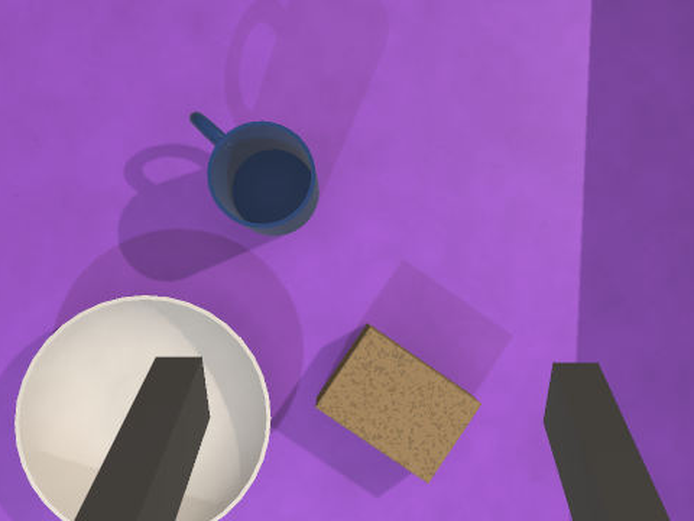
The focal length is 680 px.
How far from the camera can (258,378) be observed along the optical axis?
20.01 inches

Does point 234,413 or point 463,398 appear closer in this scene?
point 463,398

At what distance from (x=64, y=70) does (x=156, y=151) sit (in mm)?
96

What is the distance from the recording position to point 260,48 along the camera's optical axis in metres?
0.553

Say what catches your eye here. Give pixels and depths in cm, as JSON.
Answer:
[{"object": "bowl", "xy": [104, 384], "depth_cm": 54.1}, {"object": "box", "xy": [396, 403], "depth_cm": 50.3}, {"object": "mug", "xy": [260, 175], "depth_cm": 54.7}]

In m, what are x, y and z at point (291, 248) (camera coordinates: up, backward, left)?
(0.010, -0.550, 0.045)

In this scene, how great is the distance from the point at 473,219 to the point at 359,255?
99 millimetres

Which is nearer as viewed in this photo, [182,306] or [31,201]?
[182,306]

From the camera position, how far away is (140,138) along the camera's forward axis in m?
0.550

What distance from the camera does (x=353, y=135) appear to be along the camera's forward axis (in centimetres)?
55.3

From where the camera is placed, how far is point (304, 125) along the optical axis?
55.2 centimetres

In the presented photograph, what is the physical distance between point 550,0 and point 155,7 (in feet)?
1.062

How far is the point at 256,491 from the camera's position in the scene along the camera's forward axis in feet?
1.789

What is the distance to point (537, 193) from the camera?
55.4cm

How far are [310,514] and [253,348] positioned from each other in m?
0.141

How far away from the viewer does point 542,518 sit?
1.798ft

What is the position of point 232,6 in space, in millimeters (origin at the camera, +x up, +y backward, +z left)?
(205, -553, 93)
